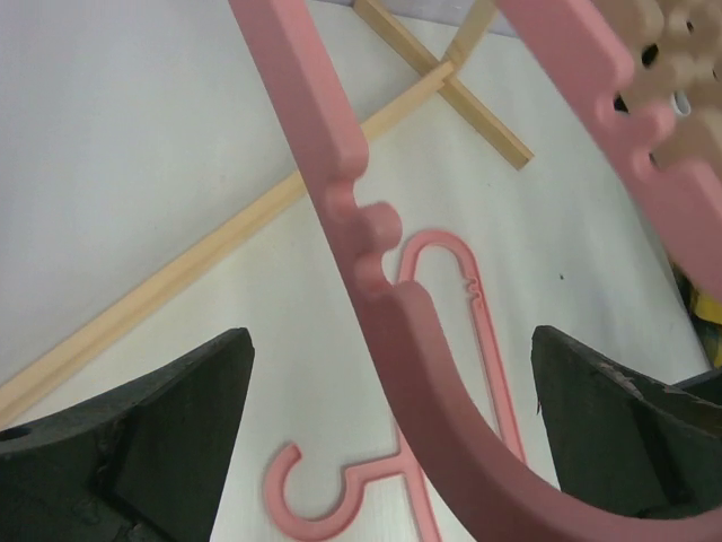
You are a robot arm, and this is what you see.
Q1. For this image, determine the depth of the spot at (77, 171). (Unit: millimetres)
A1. about 428 millimetres

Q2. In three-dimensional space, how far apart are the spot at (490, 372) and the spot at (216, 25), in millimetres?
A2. about 445 millimetres

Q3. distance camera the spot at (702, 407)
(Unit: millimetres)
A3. about 82 millimetres

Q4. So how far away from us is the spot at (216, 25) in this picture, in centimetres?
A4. about 51.0 centimetres

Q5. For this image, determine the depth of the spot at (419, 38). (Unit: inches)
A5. about 22.7 inches

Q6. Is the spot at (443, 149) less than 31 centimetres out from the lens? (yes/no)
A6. no

